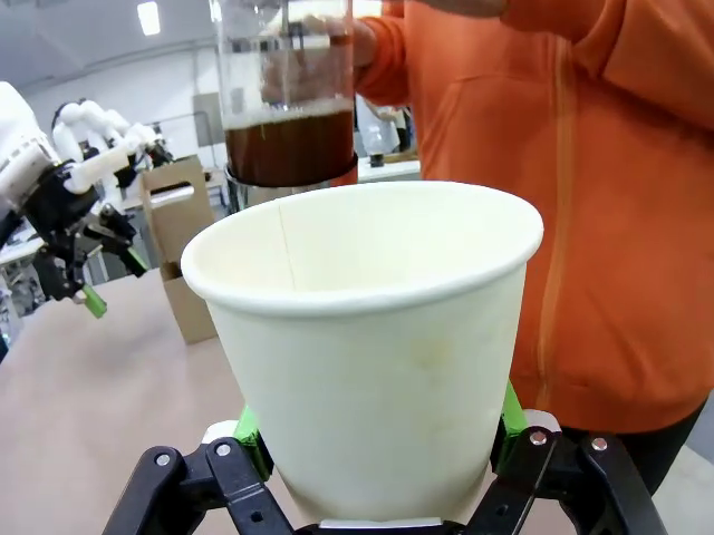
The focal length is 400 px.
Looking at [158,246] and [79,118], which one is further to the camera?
[79,118]

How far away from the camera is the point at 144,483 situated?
7.9 cm

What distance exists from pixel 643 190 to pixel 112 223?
0.544 m

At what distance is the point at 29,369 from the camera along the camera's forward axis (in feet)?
1.495

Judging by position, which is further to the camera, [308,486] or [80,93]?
[80,93]

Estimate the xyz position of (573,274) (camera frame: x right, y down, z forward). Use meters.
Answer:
(0.153, -0.002, 0.258)

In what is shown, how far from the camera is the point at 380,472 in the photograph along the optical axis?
3.26 inches

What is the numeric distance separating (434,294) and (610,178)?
0.231 metres

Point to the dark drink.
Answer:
(290,144)

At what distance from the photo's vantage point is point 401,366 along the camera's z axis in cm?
6.9

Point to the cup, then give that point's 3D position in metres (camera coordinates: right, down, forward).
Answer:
(369, 334), at (0.002, 0.009, 0.066)

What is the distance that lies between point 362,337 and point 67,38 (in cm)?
464.2

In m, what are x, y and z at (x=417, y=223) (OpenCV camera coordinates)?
(0.020, -0.018, 0.131)

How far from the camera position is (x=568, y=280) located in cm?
26.3

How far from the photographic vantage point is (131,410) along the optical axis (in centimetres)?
37.4

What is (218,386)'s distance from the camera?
408mm

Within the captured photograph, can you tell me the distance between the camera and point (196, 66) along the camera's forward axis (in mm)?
4810

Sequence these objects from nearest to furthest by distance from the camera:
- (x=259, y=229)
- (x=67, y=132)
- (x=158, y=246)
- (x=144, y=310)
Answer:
(x=259, y=229)
(x=158, y=246)
(x=144, y=310)
(x=67, y=132)

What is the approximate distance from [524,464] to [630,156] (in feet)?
0.730
